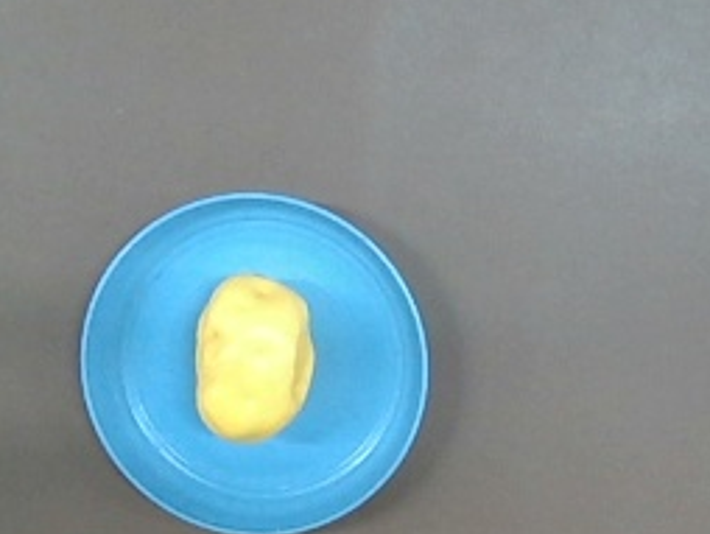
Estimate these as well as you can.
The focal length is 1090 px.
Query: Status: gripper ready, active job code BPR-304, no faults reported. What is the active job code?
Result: BPR-304
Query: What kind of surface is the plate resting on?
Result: A plain grey surface
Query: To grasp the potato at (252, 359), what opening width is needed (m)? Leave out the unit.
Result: 0.064
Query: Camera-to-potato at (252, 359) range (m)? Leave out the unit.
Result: 0.589
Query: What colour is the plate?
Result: Blue
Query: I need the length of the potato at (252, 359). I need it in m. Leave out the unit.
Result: 0.092
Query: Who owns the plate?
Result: Can't tell from the photo
